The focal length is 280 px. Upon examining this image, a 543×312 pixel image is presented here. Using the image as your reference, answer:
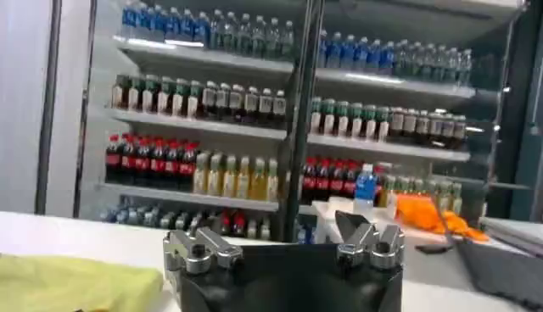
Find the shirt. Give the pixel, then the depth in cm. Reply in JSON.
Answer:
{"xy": [72, 283], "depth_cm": 36.9}

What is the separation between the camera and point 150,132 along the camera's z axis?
1667 mm

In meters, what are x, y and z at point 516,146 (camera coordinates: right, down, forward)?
(2.050, -0.128, 2.358)

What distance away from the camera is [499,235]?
1.25 metres

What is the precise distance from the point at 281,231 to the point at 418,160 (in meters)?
1.04

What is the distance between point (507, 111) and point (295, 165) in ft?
7.16

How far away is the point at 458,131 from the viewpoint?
4.887 ft

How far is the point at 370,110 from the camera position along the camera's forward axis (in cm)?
147.2

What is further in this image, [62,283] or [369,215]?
[369,215]

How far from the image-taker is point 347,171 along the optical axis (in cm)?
146.9

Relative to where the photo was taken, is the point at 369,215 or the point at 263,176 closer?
the point at 369,215

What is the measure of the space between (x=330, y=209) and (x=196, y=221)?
2.302 feet

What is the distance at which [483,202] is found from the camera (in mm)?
1389

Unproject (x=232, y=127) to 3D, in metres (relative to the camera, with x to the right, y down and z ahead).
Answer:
(-0.211, -0.166, 1.385)

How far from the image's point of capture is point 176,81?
141.7cm

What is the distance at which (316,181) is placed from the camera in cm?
143.6

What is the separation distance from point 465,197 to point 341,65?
0.96 m

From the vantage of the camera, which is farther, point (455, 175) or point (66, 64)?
point (66, 64)
